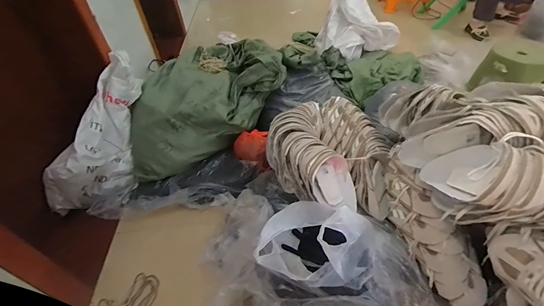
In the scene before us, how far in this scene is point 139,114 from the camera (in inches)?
48.82

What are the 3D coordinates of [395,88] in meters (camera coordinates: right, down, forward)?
(0.597, -0.312, 1.391)

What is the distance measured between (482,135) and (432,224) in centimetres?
26.7

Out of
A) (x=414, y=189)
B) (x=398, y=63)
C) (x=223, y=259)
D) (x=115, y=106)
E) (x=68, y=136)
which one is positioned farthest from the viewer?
(x=398, y=63)

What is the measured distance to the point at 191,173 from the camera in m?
1.300

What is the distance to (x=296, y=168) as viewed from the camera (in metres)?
0.923

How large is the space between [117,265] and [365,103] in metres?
1.311

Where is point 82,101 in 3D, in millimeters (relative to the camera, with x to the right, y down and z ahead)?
(-653, -178, 994)

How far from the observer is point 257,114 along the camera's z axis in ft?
4.360

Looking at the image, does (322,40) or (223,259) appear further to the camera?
(322,40)

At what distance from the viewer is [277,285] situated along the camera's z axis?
816 millimetres

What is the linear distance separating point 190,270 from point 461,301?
84.8 centimetres

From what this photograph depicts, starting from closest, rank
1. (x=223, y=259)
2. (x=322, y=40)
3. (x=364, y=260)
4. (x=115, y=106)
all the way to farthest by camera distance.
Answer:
(x=364, y=260) → (x=223, y=259) → (x=115, y=106) → (x=322, y=40)

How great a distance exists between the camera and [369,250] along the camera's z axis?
2.465 feet

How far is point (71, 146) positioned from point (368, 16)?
5.841 feet

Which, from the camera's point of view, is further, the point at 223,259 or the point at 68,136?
the point at 68,136

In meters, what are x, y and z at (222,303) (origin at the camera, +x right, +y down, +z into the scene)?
(-0.146, 0.448, 0.857)

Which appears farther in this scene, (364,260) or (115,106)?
(115,106)

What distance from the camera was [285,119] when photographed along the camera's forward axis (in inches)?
41.47

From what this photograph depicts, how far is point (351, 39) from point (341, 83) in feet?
1.653

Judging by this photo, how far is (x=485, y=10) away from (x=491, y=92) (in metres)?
1.743

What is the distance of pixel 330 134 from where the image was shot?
3.534 ft

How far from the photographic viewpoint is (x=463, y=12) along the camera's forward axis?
2260 mm
